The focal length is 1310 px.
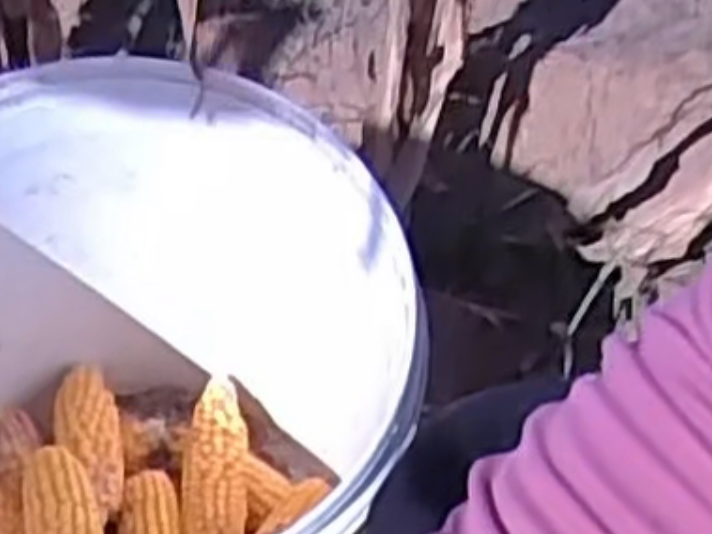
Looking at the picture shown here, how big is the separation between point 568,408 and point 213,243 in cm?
51.0

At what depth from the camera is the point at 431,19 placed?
119.3 cm

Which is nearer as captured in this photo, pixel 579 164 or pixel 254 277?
pixel 254 277

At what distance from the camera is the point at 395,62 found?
3.637 feet

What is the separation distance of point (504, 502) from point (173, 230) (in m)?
0.51

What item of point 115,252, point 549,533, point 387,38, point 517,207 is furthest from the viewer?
point 517,207

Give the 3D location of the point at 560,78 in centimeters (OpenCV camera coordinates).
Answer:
(21.3, -19.6, 141.4)

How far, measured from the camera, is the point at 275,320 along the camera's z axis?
3.035 ft

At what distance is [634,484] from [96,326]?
595 millimetres

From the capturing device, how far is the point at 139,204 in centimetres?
79.8

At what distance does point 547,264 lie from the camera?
120.1 centimetres

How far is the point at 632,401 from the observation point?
1.196 ft

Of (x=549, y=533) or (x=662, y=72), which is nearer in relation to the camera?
(x=549, y=533)

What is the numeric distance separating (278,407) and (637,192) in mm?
473

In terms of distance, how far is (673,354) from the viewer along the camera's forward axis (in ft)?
1.21

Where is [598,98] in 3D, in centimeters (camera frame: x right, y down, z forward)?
(24.9, -17.2, 139.3)

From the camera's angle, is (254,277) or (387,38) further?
(387,38)

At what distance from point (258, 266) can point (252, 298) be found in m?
0.03

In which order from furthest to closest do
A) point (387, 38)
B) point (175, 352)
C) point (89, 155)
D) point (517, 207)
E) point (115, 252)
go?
point (517, 207) → point (387, 38) → point (175, 352) → point (115, 252) → point (89, 155)

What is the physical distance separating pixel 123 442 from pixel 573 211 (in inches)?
20.62

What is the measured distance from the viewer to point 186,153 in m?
0.77

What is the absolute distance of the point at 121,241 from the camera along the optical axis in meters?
0.82

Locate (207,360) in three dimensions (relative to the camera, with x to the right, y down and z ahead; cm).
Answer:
(-10.7, 6.7, 93.9)
